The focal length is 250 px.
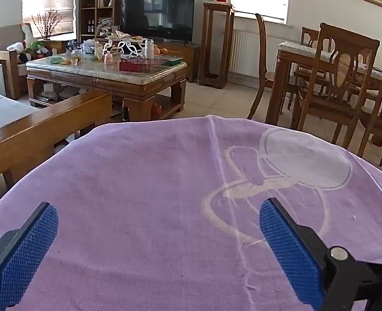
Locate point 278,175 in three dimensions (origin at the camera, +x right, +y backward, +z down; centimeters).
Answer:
(12.0, -33.0, 2.9)

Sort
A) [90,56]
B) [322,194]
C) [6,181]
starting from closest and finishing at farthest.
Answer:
[322,194] < [6,181] < [90,56]

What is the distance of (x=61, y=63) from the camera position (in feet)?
6.189

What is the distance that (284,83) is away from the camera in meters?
1.853

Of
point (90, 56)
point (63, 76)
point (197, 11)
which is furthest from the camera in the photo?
point (197, 11)

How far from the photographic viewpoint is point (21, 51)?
219.9cm

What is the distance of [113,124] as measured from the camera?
0.409m

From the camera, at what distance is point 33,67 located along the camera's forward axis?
190.3 cm

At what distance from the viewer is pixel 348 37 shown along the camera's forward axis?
47.69 inches

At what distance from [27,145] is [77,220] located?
2.028ft

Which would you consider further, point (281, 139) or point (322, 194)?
point (281, 139)

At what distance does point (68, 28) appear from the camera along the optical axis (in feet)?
11.137

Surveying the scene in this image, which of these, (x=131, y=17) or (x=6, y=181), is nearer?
(x=6, y=181)

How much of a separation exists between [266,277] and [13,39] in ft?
11.950

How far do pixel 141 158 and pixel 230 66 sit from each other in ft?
11.087

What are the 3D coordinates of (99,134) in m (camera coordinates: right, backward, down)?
(-0.142, -0.374, -0.033)

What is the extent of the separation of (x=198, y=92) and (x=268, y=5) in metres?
1.653

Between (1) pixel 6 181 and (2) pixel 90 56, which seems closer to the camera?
(1) pixel 6 181

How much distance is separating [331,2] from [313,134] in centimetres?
195.9

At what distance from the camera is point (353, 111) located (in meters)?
1.508

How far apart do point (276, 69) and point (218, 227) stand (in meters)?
1.874

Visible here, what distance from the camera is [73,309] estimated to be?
14.7 centimetres

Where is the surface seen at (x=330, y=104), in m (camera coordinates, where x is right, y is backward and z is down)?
(0.983, -1.551, -0.329)
